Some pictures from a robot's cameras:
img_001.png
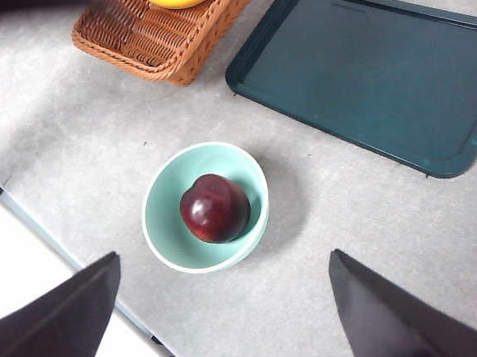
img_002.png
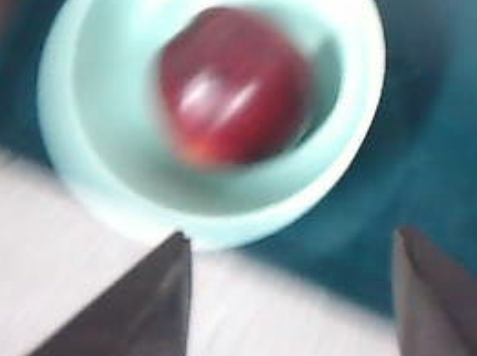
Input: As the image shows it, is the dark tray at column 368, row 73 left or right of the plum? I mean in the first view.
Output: right
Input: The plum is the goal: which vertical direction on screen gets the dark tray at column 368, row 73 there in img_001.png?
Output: down
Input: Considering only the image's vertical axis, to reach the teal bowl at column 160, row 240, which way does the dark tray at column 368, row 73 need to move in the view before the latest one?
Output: down
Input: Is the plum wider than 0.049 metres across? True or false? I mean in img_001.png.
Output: True.
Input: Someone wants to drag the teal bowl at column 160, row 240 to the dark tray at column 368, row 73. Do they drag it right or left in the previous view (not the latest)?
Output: right
